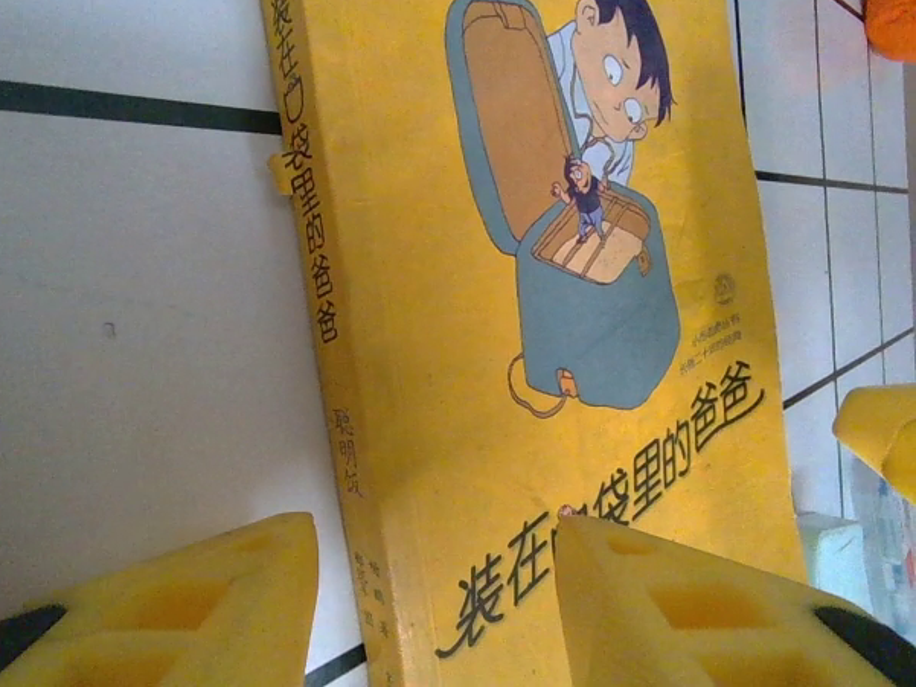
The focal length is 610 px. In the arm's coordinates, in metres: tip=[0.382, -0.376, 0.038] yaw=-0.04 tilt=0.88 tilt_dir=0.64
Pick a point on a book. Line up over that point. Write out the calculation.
Book: pixel (514, 168)
Spot straight below the gripper: (386, 528)
Error right in the picture ≈ 0.030 m
Error up in the picture ≈ 0.067 m
Picture right, in the arm's axes = (cos(yaw), sin(yaw)) = (cos(-0.04), sin(-0.04)) = (0.999, -0.040)
Picture up, in the arm's axes = (-sin(yaw), cos(yaw)) = (0.040, 0.999)
Move = error right · picture right + error up · picture up = 0.030 · (0.999, -0.040) + 0.067 · (0.040, 0.999) = (0.033, 0.066) m
New position = tip + move = (0.382, -0.376) + (0.033, 0.066) = (0.415, -0.310) m
Distance to move = √(0.033² + 0.066²) = 0.074 m
Already lined up (within 0.02 m)? 0.074 ≥ 0.02, so no
